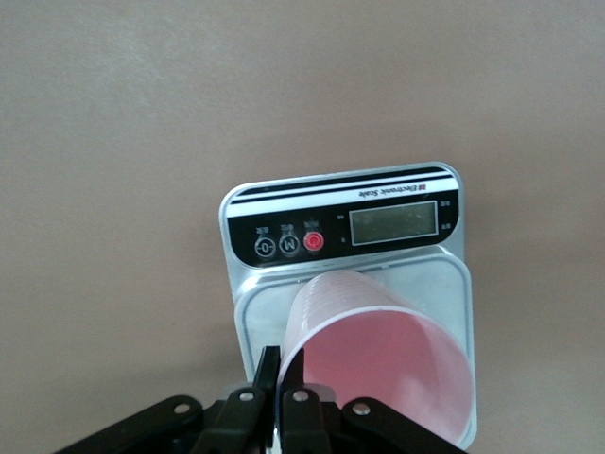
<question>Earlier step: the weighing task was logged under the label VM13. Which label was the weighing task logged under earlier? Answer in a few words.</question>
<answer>Label VM13</answer>
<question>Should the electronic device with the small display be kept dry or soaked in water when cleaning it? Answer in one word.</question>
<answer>Dry</answer>
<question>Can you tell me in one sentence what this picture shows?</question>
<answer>A black gripper has its fingers at the rim of a pink and white cup, above a silver electronic scale on a plain brownish surface.</answer>
<question>From the camera, how far is the pink cup at x=378, y=365 in cm? Just the number.</question>
<answer>19.7</answer>
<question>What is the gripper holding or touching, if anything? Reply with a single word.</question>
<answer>Cup</answer>
